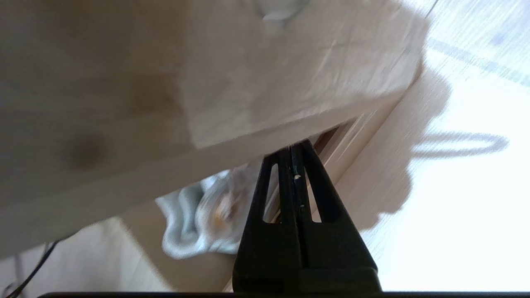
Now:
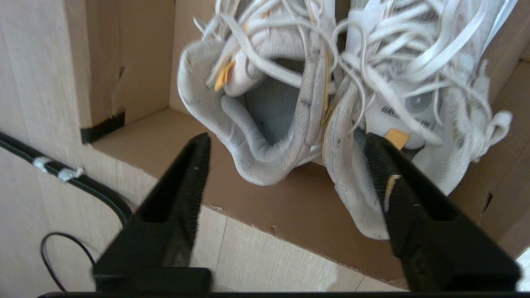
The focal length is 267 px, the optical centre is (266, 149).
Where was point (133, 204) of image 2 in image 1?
[87, 202]
